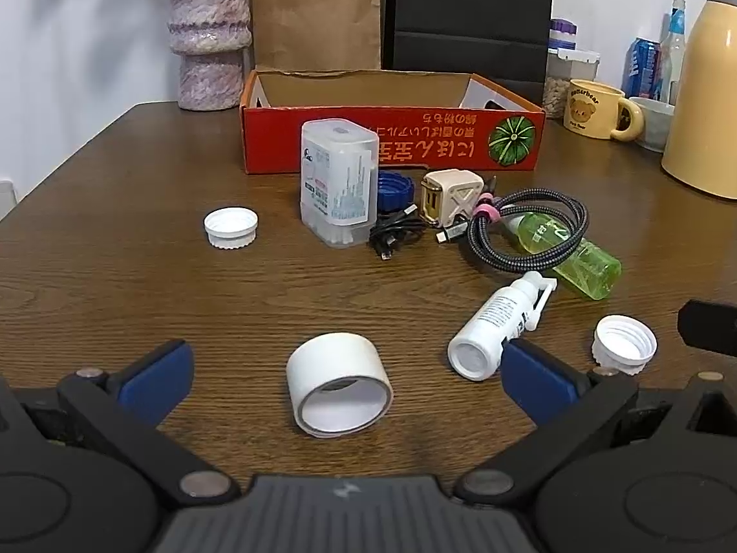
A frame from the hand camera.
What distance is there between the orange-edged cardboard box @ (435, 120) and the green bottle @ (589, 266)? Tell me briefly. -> About 23.8 cm.
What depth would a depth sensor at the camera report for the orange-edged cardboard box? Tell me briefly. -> It's 48.1 cm away.
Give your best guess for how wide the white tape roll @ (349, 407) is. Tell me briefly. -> Looks like 4.1 cm.
